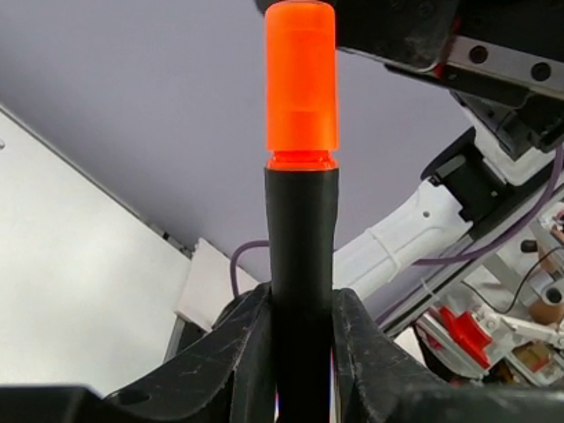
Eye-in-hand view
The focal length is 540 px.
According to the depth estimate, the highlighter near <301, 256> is 11.8 cm from the camera.
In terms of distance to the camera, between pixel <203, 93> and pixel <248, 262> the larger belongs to pixel <248, 262>.
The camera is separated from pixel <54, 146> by 73.7 cm.
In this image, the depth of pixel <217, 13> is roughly 66.9 cm.
